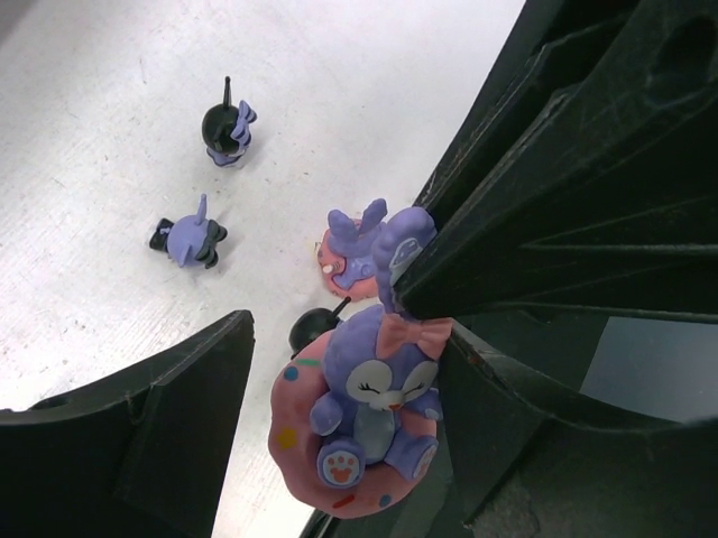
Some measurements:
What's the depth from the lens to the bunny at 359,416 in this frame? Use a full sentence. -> The depth of the bunny at 359,416 is 130mm.
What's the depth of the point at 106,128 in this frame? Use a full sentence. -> The depth of the point at 106,128 is 323mm.
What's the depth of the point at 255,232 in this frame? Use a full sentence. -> The depth of the point at 255,232 is 337mm.
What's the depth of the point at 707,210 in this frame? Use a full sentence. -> The depth of the point at 707,210 is 69mm.
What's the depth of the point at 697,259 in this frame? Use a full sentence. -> The depth of the point at 697,259 is 82mm.
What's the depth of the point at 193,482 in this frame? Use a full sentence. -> The depth of the point at 193,482 is 97mm.
